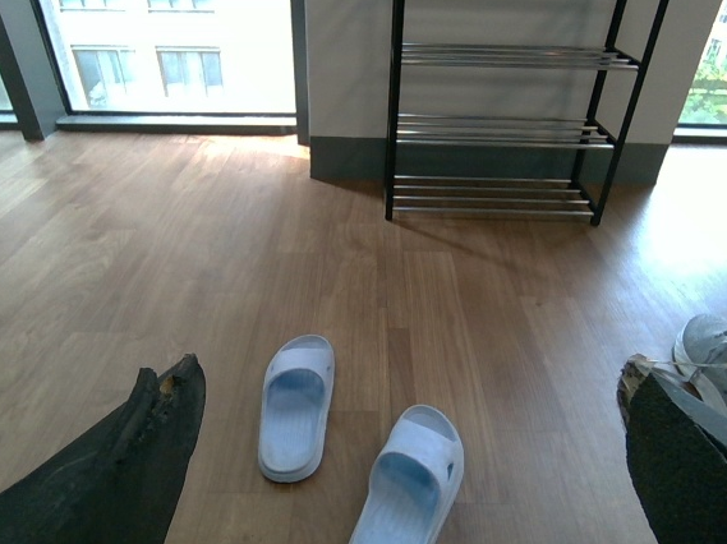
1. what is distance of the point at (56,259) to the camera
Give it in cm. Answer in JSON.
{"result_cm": 104.0}
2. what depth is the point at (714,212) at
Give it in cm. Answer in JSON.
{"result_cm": 119.5}
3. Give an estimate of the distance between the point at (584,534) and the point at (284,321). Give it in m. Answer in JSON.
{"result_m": 0.533}
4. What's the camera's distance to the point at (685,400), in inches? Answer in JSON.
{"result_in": 3.4}
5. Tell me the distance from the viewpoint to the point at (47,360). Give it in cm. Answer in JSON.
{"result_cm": 79.9}
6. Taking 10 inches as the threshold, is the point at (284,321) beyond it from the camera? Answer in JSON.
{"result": true}
